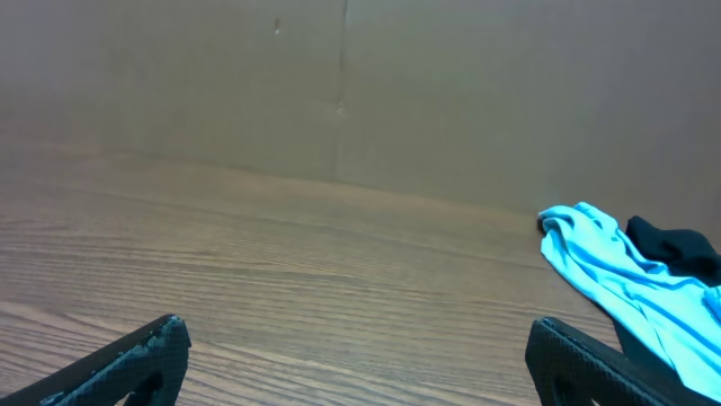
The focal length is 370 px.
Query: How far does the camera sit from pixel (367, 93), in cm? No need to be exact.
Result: 56cm
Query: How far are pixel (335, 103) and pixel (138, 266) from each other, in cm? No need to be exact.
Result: 35cm
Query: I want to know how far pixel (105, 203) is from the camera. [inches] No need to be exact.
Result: 20in
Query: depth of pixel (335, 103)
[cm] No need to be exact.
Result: 58cm
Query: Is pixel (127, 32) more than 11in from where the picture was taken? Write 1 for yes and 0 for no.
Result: 1
